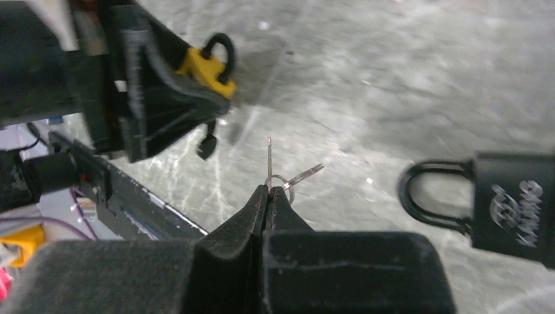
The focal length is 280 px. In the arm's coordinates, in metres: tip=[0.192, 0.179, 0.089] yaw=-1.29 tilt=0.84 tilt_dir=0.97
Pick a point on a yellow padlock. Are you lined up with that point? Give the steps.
Yellow padlock: at (203, 67)
Spot straight below the gripper: (337, 158)
Offset right in the image ≈ -0.095 m
Offset up in the image ≈ 0.066 m
Image right, in the arm's axes = (cos(yaw), sin(yaw)) = (cos(-1.29), sin(-1.29)) = (0.277, -0.961)
Image up, in the arm's axes = (-sin(yaw), cos(yaw)) = (0.961, 0.277)
Move = offset right × image right + offset up × image up = -0.095 × (0.277, -0.961) + 0.066 × (0.961, 0.277) = (0.037, 0.110) m
Goal = tip + move = (0.192, 0.179) + (0.037, 0.110) = (0.229, 0.289) m
Length of the move = √(0.037² + 0.110²) = 0.116 m
Lined up (within 0.02 m)? 0.116 ≥ 0.02, so no
